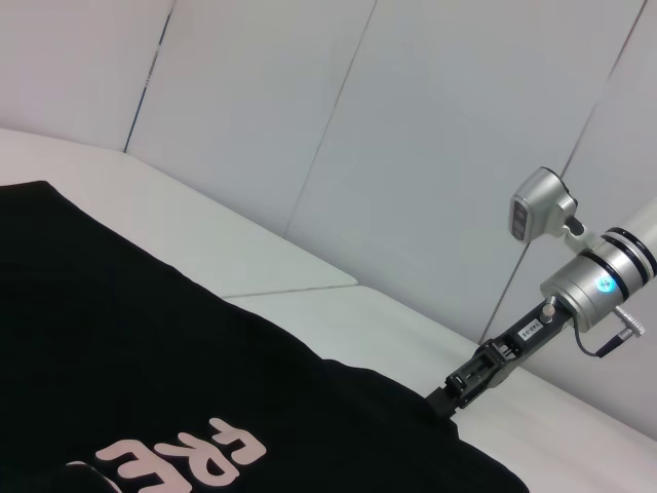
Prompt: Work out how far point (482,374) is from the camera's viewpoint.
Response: roughly 562 millimetres

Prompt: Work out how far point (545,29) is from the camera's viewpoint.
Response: roughly 833 millimetres

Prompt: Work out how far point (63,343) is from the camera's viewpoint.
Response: roughly 445 millimetres

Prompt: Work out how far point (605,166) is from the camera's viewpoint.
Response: roughly 808 millimetres

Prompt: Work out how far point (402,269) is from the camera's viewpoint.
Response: roughly 952 millimetres

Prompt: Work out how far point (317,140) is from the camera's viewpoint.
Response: roughly 1008 millimetres

